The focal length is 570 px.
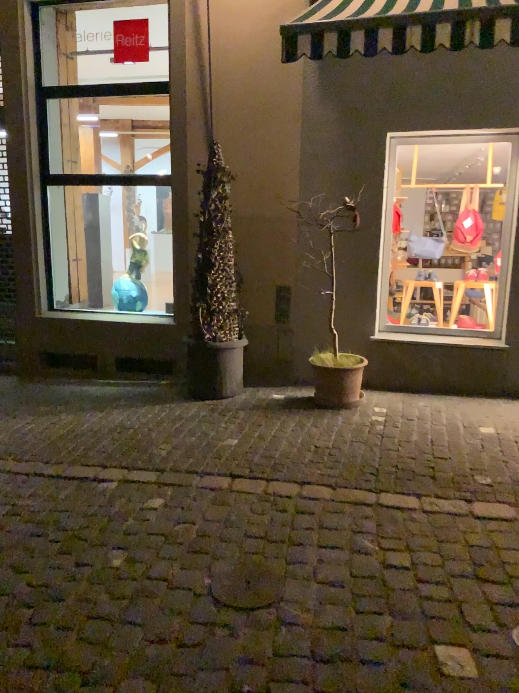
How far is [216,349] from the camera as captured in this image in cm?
492

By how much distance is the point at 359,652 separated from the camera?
6.65 ft

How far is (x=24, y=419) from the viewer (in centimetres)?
468

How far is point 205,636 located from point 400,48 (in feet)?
11.2

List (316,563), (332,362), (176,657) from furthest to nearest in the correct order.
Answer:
(332,362)
(316,563)
(176,657)

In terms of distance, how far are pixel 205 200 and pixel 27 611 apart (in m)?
3.50

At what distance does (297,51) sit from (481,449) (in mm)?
2862

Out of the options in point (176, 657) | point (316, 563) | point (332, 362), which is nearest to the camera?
point (176, 657)

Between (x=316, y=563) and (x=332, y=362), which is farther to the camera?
(x=332, y=362)

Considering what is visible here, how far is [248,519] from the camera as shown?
3012 mm

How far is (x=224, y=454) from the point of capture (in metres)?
3.86

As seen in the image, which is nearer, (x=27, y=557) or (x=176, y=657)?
(x=176, y=657)

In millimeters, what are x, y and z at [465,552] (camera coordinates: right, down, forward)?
(963, 994, 2682)

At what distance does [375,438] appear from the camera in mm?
4031

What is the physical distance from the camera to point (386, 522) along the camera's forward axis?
9.71ft

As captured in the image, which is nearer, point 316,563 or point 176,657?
point 176,657

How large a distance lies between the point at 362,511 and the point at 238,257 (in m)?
2.62

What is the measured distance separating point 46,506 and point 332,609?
1.78 metres

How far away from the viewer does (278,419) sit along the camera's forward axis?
445 cm

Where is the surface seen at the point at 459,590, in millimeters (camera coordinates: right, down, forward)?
(838, 1046, 2396)

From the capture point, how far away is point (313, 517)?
9.94ft

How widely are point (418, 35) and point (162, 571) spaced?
10.9 feet

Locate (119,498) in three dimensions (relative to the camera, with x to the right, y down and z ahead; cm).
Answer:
(-80, 91, 329)
